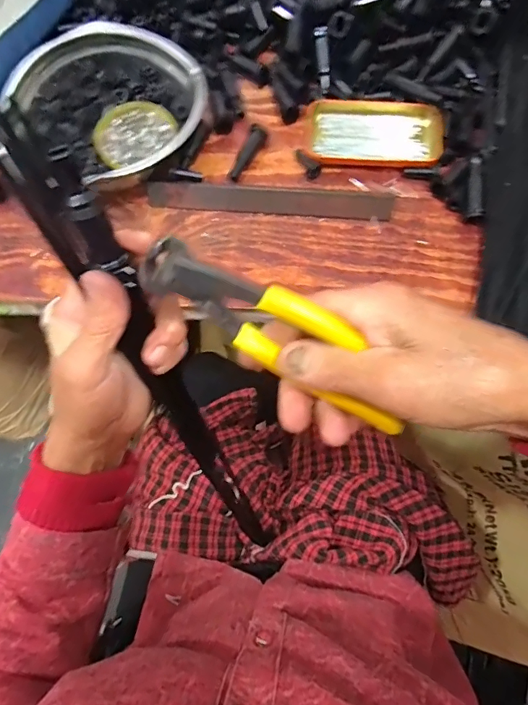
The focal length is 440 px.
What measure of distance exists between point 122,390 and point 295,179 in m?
0.343

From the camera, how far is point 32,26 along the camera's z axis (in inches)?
19.11

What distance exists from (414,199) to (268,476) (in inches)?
15.02

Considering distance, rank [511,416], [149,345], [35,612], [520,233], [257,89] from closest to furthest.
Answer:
[511,416] → [149,345] → [35,612] → [520,233] → [257,89]

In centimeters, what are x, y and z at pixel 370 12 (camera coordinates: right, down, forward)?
(12.1, -38.4, 50.0)

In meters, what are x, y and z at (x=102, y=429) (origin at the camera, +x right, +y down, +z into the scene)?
(-0.100, 0.048, 0.274)

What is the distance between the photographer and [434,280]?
467 millimetres

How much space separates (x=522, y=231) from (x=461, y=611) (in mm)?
844

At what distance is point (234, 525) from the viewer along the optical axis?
1.773 ft

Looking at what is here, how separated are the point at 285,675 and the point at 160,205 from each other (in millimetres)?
450

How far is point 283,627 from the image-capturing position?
306mm

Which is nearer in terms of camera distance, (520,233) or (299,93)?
(520,233)

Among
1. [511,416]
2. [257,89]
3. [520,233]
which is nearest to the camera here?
[511,416]

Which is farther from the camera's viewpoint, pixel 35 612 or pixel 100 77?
pixel 100 77

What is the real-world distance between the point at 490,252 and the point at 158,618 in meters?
0.504

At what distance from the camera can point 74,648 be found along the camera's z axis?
0.326 metres

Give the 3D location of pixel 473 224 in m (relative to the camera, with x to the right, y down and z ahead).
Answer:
(0.224, -0.138, 0.474)

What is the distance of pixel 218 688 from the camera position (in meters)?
0.233

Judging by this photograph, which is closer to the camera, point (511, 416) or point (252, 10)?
point (511, 416)

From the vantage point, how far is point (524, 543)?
722mm

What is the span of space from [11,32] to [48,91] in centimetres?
6.0

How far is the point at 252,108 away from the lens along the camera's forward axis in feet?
1.722

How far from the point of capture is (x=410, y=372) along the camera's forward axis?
7.52 inches
